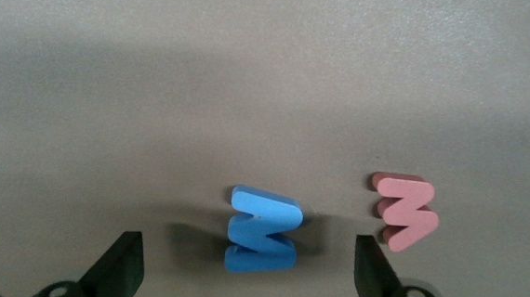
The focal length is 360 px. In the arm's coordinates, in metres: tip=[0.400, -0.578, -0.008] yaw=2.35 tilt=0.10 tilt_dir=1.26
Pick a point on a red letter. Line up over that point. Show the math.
Red letter: at (406, 212)
Going straight down, the gripper lands at: (249, 252)
Offset right in the image: about 0.069 m
Offset up in the image: about 0.020 m
Image right, in the arm's axes = (cos(yaw), sin(yaw)) = (cos(2.35), sin(2.35)) = (-0.703, 0.711)
Image up, in the arm's axes = (-sin(yaw), cos(yaw)) = (-0.711, -0.703)
Move = offset right * image right + offset up * image up = 0.069 * (-0.703, 0.711) + 0.020 * (-0.711, -0.703) = (-0.063, 0.035) m
Goal = tip + move = (0.400, -0.578) + (-0.063, 0.035) = (0.337, -0.543) m
Distance to move = sqrt((-0.063)^2 + 0.035^2) = 0.072 m
Already lined up (within 0.02 m)? 0.072 >= 0.02, so no
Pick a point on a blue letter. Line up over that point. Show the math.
Blue letter: at (262, 228)
Going straight down, the gripper lands at: (249, 252)
Offset right in the image: about 0.007 m
Offset up in the image: about 0.016 m
Image right, in the arm's axes = (cos(yaw), sin(yaw)) = (cos(2.35), sin(2.35)) = (-0.703, 0.711)
Image up, in the arm's axes = (-sin(yaw), cos(yaw)) = (-0.711, -0.703)
Move = offset right * image right + offset up * image up = 0.007 * (-0.703, 0.711) + 0.016 * (-0.711, -0.703) = (-0.016, -0.006) m
Goal = tip + move = (0.400, -0.578) + (-0.016, -0.006) = (0.384, -0.584) m
Distance to move = sqrt((-0.016)^2 + (-0.006)^2) = 0.017 m
Already lined up (within 0.02 m)? 0.017 < 0.02, so yes
